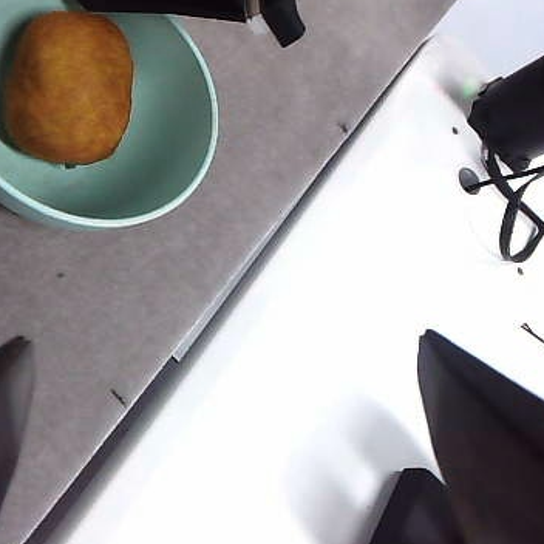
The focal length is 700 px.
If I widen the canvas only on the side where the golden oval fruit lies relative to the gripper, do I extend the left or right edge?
Left.

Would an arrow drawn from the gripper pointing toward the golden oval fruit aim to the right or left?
Left.

